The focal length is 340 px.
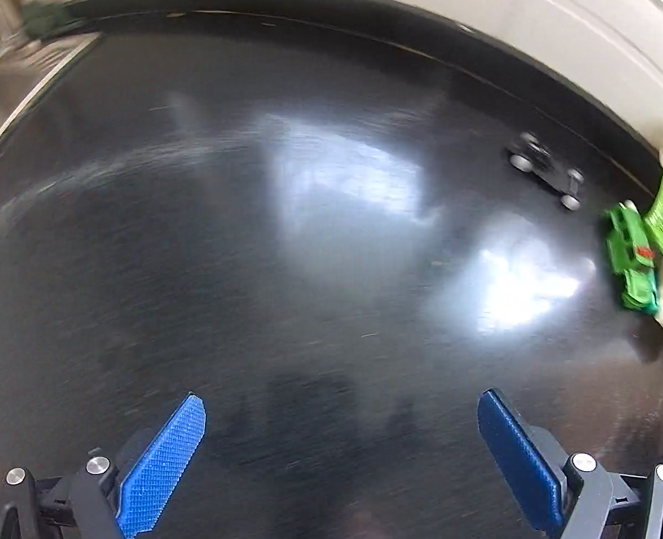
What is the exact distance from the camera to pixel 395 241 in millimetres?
187

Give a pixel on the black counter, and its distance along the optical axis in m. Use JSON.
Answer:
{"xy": [280, 270], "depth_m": 0.176}

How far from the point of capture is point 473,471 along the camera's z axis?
0.472ft

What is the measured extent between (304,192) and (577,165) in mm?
244

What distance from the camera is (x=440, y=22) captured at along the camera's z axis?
9.67 inches

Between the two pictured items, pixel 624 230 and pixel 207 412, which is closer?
pixel 207 412

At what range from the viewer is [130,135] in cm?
21.0

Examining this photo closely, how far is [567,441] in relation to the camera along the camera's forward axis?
15.0 cm

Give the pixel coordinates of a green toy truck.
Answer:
(634, 260)

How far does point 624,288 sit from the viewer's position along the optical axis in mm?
194

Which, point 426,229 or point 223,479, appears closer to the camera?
point 223,479

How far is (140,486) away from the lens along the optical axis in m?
0.062

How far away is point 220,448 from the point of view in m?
0.140

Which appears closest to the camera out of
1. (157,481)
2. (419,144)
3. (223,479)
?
(157,481)

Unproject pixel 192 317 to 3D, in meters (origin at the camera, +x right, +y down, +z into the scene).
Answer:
(-0.072, 0.024, 0.164)

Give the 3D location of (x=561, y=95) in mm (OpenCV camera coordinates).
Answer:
(223, -178, 243)

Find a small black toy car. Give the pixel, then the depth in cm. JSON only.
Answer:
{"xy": [548, 172], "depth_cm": 22.4}

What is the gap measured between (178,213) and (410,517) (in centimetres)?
21.2

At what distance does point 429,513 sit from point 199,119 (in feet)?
0.944
